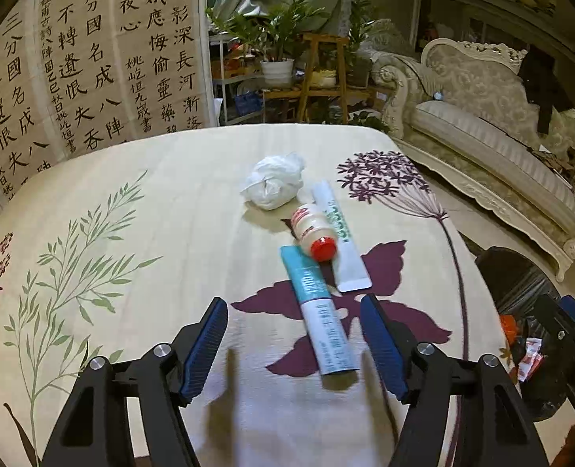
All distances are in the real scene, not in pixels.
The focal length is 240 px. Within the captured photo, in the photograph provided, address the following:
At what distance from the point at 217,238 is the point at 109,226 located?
12.3 centimetres

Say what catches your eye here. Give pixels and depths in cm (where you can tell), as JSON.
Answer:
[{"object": "crumpled white tissue", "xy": [274, 180], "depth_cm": 18.8}, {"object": "flowered tablecloth", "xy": [132, 212], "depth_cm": 20.7}, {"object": "bin", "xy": [528, 291]}, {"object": "teal-and-white tube", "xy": [322, 315], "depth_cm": 13.0}, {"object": "red cap", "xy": [323, 249], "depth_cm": 15.2}, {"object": "white tube", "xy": [342, 236], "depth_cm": 17.1}]

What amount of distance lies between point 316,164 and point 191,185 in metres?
0.134

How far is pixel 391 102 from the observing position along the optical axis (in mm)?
1254

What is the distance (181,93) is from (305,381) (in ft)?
3.283

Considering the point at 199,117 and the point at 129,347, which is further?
the point at 199,117

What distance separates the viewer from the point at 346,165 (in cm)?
25.5

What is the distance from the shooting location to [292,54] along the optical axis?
3.307 feet

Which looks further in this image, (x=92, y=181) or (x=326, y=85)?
(x=326, y=85)

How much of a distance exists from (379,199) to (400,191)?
0.033 meters

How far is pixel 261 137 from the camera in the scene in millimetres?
306

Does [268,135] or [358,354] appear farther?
[268,135]

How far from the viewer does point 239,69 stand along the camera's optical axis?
1.067 m

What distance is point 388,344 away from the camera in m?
0.075

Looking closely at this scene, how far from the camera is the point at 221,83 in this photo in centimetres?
101.3

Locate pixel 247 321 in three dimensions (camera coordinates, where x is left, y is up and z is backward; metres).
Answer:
(0.024, -0.052, -0.137)

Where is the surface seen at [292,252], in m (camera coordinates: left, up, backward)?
(-0.004, -0.013, -0.169)

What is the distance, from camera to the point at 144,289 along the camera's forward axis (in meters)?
0.150
